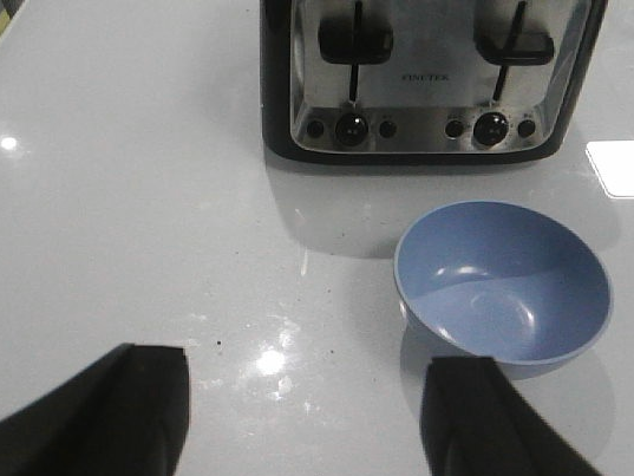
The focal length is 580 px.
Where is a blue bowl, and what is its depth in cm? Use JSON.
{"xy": [496, 280], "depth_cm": 42.5}
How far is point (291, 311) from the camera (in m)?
0.42
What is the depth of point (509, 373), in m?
0.34
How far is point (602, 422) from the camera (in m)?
0.36
